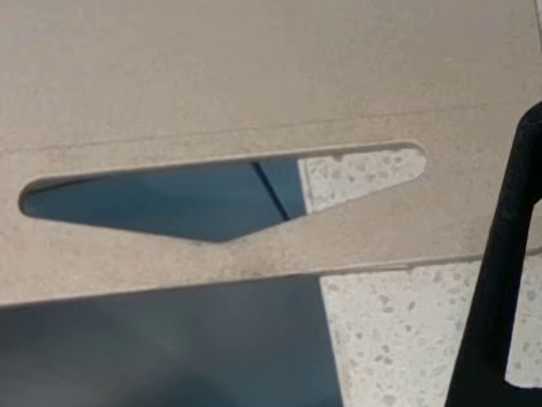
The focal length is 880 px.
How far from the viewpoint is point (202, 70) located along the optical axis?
33.3 centimetres

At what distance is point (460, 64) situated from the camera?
310mm

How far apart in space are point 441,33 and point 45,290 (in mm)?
162

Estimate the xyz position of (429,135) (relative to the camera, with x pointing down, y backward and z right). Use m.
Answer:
(-0.024, -0.304, 0.055)

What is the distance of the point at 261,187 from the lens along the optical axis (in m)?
0.336

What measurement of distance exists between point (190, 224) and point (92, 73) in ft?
0.214

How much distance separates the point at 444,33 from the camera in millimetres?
316

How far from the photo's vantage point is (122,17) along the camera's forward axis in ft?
1.149

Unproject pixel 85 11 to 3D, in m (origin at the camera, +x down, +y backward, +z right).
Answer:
(-0.073, -0.356, -0.067)

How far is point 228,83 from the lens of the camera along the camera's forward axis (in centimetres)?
32.8

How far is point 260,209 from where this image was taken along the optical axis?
34.0 centimetres

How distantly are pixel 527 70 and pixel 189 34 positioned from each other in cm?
12.6

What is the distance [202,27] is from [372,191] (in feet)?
0.295

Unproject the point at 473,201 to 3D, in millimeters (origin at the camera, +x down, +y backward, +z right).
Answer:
(-1, -296, 68)

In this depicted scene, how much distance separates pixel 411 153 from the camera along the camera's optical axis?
313mm

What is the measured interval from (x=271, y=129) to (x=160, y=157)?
3.9 centimetres

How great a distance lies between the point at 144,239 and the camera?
32.4cm
